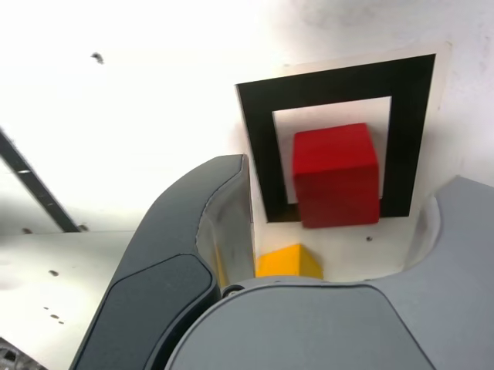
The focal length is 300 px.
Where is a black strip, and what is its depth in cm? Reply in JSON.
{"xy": [11, 154], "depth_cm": 22.1}
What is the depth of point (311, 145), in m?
0.162
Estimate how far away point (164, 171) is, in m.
0.210
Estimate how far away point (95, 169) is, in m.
0.219
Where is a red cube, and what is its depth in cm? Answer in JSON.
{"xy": [335, 159], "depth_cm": 14.7}
